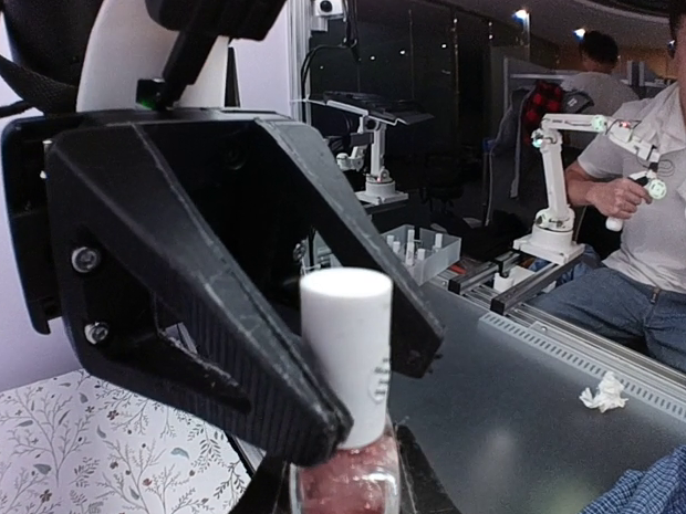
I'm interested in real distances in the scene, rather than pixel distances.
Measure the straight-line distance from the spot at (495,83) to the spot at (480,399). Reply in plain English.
In the real scene, the spot at (495,83) and the spot at (480,399) are separated by 179.4 in, point to point.
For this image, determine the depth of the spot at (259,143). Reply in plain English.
The spot at (259,143) is at a depth of 4.1 in.
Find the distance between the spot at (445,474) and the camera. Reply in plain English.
The distance from the camera to the spot at (445,474) is 14.1 in.
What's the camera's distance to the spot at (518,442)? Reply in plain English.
The camera sees the spot at (518,442) at a depth of 15.2 in.
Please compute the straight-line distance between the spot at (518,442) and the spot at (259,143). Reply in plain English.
From the spot at (518,442) to the spot at (259,143) it is 17.7 in.
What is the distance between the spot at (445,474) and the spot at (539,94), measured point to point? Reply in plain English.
distance from the spot at (445,474) to the spot at (539,94) is roughly 54.6 in
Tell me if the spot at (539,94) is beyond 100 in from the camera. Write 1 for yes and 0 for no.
0
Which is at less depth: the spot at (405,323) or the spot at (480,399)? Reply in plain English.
Of the two, the spot at (405,323) and the spot at (480,399), the one nearest the camera is the spot at (405,323).
